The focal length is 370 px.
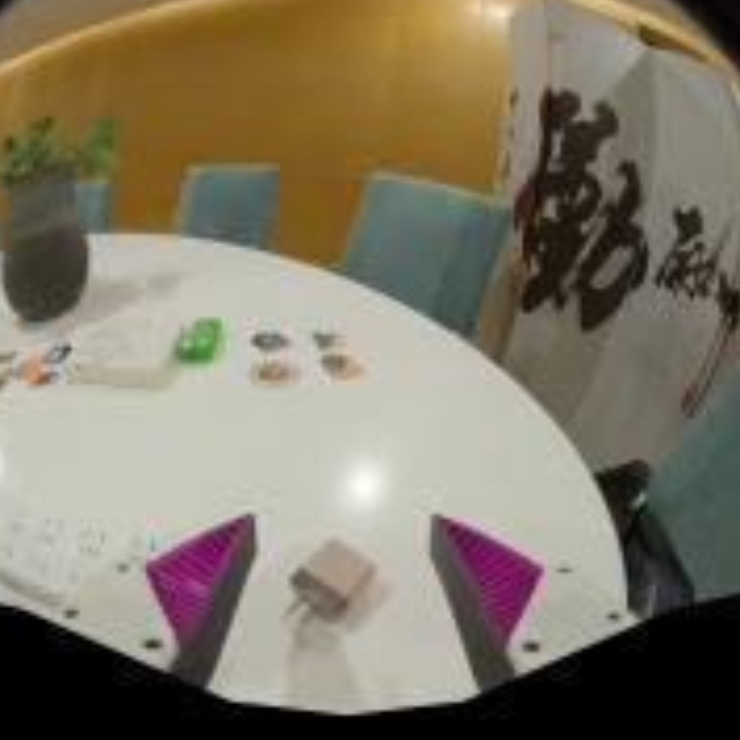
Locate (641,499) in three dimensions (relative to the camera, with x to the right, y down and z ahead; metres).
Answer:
(0.401, 0.182, 0.393)

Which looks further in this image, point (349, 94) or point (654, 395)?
point (349, 94)

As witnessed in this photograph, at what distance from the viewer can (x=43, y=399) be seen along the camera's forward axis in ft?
1.00

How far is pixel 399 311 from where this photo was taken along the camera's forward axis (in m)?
0.63

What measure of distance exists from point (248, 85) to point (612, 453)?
3.04 m

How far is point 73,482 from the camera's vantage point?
0.762ft

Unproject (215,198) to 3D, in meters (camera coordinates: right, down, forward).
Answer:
(-0.610, -0.700, 1.265)

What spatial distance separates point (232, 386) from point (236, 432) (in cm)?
7.6

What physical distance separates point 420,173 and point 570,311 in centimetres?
143.5

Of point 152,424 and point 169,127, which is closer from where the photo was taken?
point 152,424

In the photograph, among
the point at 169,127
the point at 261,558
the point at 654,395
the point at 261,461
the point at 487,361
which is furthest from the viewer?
the point at 169,127

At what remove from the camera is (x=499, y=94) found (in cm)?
156.6

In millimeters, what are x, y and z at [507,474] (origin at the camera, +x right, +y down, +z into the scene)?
(138, 102, 336)

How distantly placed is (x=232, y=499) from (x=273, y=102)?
2.68 meters

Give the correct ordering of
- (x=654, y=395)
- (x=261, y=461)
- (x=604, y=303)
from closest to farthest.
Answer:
1. (x=261, y=461)
2. (x=654, y=395)
3. (x=604, y=303)

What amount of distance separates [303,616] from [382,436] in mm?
196

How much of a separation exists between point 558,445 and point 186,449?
40.0 centimetres

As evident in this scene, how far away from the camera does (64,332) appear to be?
1.425 feet

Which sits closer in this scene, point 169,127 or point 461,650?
point 461,650

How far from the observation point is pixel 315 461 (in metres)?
0.32

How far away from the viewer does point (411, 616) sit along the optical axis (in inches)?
8.12

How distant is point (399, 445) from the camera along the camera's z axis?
1.155 ft

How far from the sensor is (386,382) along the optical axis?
0.44m
